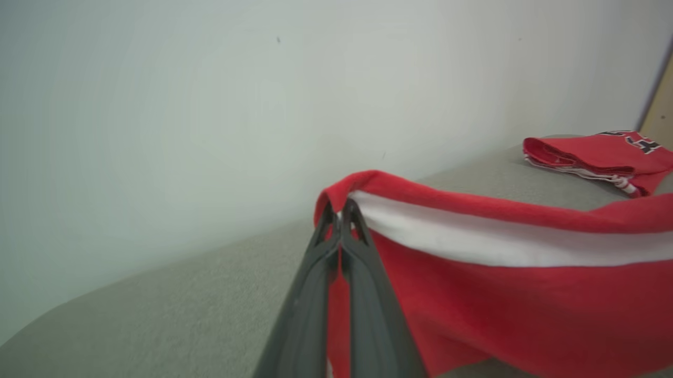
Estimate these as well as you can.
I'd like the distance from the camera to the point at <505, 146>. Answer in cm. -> I'd estimate 69.5 centimetres.
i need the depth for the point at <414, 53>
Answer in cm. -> The camera is 49.2 centimetres from the point at <414, 53>.
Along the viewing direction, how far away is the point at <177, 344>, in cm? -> 21.7 centimetres.
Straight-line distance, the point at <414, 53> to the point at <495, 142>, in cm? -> 36.1 centimetres or so.
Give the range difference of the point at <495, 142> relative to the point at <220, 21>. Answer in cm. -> Roughly 31.8 centimetres farther from the camera.
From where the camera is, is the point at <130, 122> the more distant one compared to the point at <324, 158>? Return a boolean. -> False
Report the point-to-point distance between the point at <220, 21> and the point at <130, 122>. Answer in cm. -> I get 19.4 centimetres.
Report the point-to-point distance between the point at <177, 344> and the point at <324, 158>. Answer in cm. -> They're about 35.9 centimetres apart.
